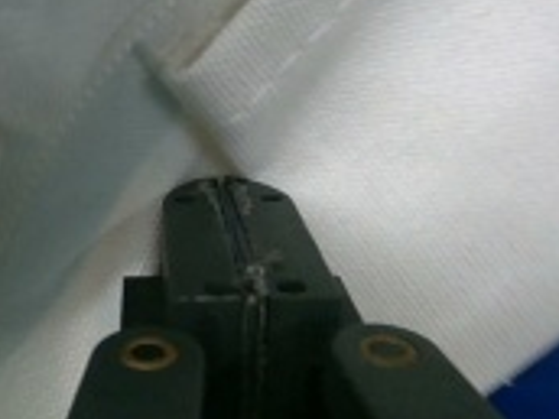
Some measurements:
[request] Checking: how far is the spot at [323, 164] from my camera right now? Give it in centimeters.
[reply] around 13.5 centimeters
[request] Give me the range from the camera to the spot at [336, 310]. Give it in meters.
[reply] around 0.081 meters
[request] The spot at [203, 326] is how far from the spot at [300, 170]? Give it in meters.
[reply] around 0.061 meters
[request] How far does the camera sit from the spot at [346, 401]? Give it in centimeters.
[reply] around 6.9 centimeters
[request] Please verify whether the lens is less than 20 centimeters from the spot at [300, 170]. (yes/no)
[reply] yes
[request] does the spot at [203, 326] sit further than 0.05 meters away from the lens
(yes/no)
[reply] yes
